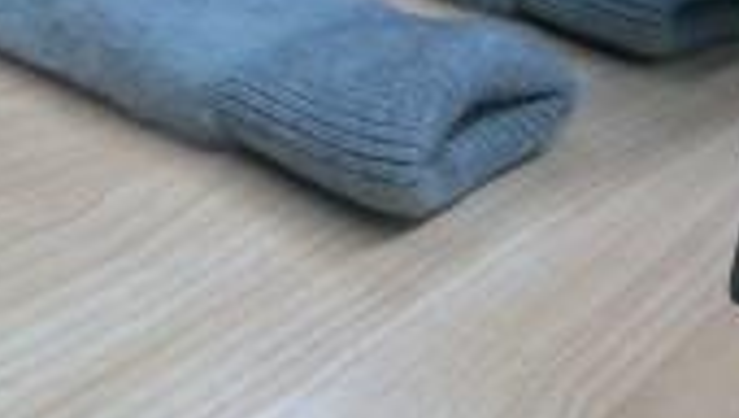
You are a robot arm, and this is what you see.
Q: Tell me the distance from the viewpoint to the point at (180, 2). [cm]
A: Approx. 27.6 centimeters
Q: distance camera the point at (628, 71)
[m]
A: Approx. 0.334 meters
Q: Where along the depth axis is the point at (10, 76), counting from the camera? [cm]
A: Approx. 28.3 centimeters
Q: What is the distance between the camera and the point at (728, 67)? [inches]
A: Approx. 13.6 inches
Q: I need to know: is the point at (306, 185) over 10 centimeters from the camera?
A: Yes
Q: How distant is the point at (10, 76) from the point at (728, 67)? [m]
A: Approx. 0.242 meters
